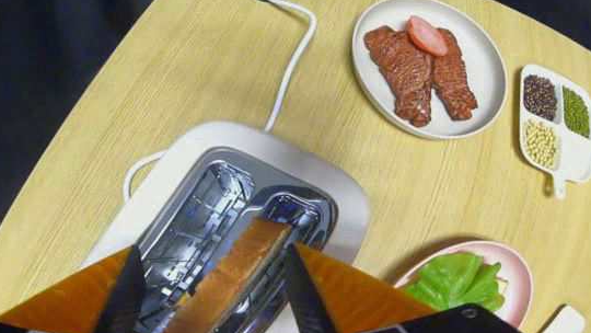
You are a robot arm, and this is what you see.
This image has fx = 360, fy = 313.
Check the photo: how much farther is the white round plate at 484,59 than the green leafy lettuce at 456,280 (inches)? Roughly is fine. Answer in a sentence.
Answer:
It's 3 in deeper.
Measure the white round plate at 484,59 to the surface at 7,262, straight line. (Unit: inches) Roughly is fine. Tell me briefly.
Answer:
Looks like 26 in.
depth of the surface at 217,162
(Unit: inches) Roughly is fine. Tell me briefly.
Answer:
7 in from the camera.
